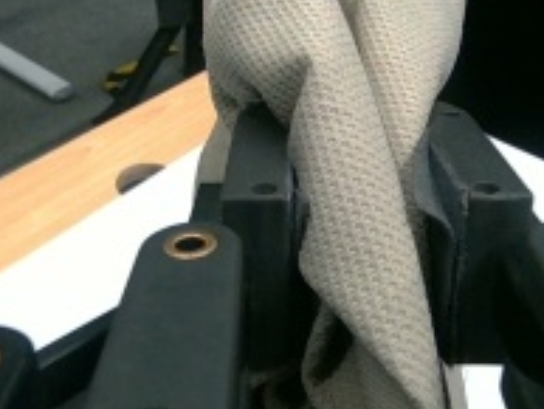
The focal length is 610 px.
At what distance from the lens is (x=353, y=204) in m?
0.09

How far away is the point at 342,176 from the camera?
0.09 m

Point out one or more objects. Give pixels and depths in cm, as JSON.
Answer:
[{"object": "cloth", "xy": [348, 71], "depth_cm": 9.2}]

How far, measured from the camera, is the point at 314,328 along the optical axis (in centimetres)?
9.2

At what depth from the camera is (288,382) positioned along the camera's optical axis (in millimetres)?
99

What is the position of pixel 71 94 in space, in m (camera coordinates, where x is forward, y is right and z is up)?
(1.698, -0.548, 0.304)

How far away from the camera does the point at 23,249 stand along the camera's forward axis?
441 millimetres

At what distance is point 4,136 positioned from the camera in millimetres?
1543

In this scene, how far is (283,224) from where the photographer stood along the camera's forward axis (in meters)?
0.08

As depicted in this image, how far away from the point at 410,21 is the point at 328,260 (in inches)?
1.80

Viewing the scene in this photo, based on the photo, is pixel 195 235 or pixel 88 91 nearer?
pixel 195 235

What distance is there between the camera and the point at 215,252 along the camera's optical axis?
7.4 centimetres

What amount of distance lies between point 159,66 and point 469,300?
5.819ft

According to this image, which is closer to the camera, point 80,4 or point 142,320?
point 142,320

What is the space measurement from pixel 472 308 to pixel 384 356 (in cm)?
1.4

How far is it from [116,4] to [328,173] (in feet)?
7.34

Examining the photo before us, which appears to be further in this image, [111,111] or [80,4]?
[80,4]

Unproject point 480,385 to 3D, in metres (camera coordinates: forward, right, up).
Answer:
(0.376, 0.129, -0.111)
